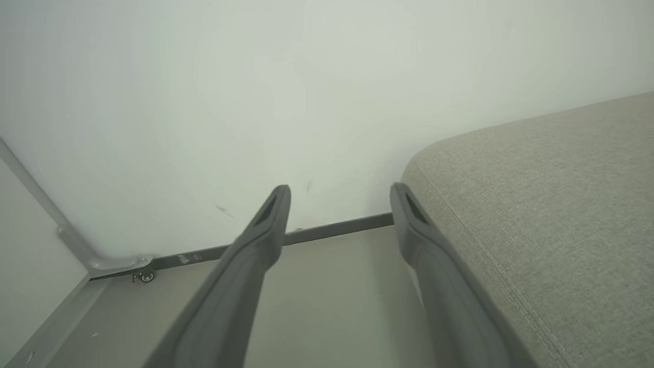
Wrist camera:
Q: depth check: the surface at [605, 193] beyond the surface at [295, 230]?
1) Yes
2) No
A: 2)
Q: depth check: the surface at [473, 209] beyond the surface at [171, 136]?
1) Yes
2) No
A: 2)
Q: depth check: the surface at [619, 169] beyond the surface at [144, 73]?
1) Yes
2) No
A: 2)
Q: The surface at [205, 265] to the surface at [605, 193], how far?
1) 1874 mm
2) 931 mm
A: 2)
Q: What depth does the camera see the surface at [205, 265] at?
1) 837 mm
2) 183 mm
3) 86 mm
4) 392 mm
A: 1)
Q: The surface at [295, 230] is how far from the surface at [171, 136]?
1) 421 mm
2) 827 mm
A: 1)
